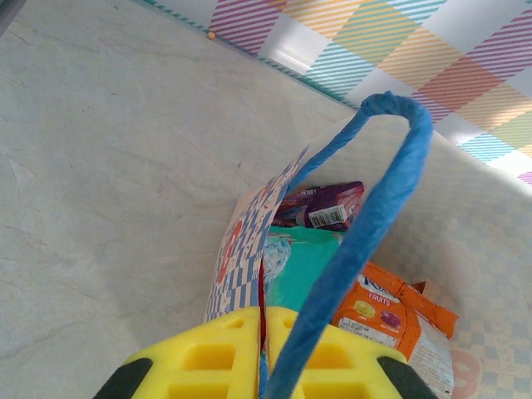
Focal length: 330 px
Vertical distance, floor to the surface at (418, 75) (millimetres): 103
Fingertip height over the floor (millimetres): 300
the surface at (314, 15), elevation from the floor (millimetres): 100
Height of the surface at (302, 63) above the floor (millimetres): 18
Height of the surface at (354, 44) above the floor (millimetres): 92
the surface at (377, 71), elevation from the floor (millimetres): 73
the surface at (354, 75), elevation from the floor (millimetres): 45
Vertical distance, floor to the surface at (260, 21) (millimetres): 48
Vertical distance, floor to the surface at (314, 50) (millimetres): 50
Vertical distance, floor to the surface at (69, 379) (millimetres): 0
